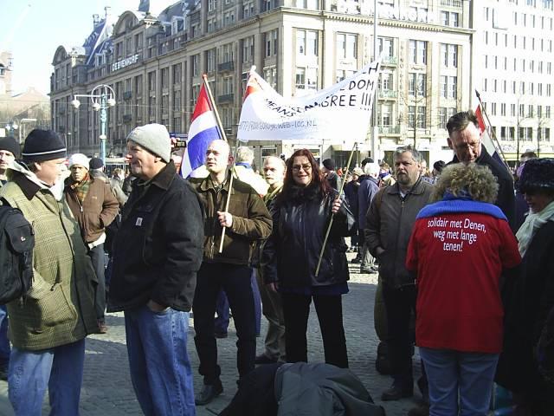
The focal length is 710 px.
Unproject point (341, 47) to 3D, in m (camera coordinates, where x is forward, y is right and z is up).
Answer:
(62.03, 5.65, 14.06)

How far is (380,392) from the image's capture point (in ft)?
19.6

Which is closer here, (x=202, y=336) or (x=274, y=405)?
(x=274, y=405)

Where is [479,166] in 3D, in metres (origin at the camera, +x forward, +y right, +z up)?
(4.41, 1.26, 0.26)

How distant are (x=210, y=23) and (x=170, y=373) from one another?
7046 cm

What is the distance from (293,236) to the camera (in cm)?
578

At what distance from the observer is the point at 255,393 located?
3.39 m

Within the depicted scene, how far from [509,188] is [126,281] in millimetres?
2848

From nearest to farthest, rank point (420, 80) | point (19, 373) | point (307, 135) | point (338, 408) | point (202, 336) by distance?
point (338, 408) → point (19, 373) → point (202, 336) → point (307, 135) → point (420, 80)

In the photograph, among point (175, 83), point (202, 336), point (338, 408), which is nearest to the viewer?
point (338, 408)

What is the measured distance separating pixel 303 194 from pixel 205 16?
69.6 m

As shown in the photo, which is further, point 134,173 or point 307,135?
point 307,135

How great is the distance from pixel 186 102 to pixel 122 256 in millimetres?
74175

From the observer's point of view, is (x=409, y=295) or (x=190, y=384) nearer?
(x=190, y=384)

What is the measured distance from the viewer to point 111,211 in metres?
8.16

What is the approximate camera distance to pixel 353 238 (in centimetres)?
1603

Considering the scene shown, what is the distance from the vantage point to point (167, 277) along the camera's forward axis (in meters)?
4.11

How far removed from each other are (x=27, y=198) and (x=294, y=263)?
233cm

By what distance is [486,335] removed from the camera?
4164 mm

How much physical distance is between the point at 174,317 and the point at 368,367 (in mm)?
2978

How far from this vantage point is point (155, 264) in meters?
4.21

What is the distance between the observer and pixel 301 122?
7.55 meters

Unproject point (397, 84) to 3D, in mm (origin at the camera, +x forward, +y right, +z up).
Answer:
(65125, 11102, 11341)
